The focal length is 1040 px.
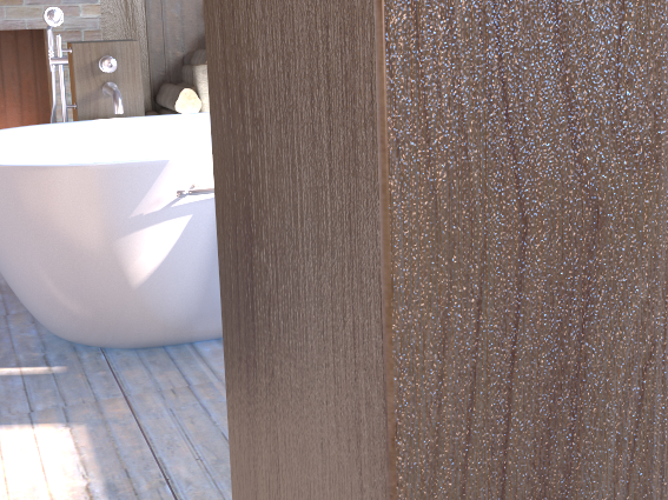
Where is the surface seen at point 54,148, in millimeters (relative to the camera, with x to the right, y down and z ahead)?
(-1072, -391, 4041)

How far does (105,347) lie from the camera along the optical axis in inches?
135

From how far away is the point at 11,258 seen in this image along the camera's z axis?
3270mm

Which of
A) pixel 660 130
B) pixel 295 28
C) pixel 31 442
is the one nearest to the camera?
pixel 660 130

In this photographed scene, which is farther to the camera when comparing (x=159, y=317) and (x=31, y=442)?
(x=159, y=317)

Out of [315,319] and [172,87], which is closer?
[315,319]

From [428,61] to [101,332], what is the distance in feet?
10.2

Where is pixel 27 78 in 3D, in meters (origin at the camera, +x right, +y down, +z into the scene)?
(-1.93, -1.09, 6.63)

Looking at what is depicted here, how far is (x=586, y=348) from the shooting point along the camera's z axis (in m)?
0.39

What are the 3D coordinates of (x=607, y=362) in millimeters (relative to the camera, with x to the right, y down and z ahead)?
(104, 43, 397)

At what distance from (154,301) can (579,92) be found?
9.84 ft

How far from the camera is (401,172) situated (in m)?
0.35

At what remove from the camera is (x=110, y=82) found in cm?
417

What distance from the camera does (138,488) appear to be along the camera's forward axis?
8.11ft

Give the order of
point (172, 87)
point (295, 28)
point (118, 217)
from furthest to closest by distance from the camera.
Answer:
point (172, 87) → point (118, 217) → point (295, 28)

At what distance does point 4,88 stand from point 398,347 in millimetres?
6653

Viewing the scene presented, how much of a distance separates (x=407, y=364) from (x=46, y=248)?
2947 millimetres

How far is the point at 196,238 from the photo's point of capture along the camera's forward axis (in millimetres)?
3226

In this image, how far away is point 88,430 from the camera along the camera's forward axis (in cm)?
282

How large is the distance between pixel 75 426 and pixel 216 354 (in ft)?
2.02

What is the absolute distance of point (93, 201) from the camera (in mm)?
3086

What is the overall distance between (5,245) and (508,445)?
3.05m

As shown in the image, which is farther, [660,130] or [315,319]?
[315,319]
